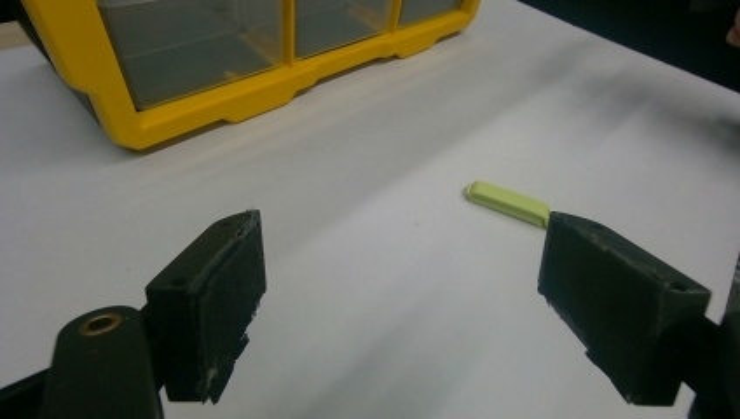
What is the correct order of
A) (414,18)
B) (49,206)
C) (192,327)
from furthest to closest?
(414,18) > (49,206) > (192,327)

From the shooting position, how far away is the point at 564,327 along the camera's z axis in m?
0.213

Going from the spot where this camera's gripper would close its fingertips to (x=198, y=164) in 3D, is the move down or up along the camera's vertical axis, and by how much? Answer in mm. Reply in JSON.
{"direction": "up", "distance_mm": 37}

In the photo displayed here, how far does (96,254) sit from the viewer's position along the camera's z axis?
19.9cm

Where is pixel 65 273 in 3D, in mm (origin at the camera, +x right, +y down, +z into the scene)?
(-154, 32, 190)

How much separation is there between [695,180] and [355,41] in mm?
322

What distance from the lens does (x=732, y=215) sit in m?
0.300

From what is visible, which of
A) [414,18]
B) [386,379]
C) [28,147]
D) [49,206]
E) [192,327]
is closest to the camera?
[192,327]

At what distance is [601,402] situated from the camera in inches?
7.44

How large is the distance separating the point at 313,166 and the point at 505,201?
0.134m

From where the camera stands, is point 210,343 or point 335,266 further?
point 335,266

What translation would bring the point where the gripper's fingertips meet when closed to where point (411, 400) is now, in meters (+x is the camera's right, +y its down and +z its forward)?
(0.010, 0.082, 0.062)

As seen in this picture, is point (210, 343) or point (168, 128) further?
point (168, 128)

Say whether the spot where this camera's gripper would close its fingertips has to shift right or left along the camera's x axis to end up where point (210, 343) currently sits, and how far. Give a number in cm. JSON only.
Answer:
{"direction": "left", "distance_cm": 3.9}

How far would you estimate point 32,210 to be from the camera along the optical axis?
0.690 ft

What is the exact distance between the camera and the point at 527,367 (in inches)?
7.68

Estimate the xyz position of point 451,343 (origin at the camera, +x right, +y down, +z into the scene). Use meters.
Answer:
(0.042, 0.070, 0.198)

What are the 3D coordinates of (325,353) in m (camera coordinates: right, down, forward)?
(-0.022, 0.070, 0.184)

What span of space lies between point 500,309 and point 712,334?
0.156m

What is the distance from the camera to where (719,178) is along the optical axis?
1.086 feet

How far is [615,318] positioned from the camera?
0.247 ft

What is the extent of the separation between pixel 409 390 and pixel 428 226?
103 millimetres

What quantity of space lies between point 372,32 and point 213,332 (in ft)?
1.108

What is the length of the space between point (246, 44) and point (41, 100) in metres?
0.154

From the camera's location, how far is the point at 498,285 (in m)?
0.225

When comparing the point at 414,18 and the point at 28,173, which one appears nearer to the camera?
the point at 28,173

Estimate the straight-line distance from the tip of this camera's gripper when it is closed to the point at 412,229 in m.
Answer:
0.132
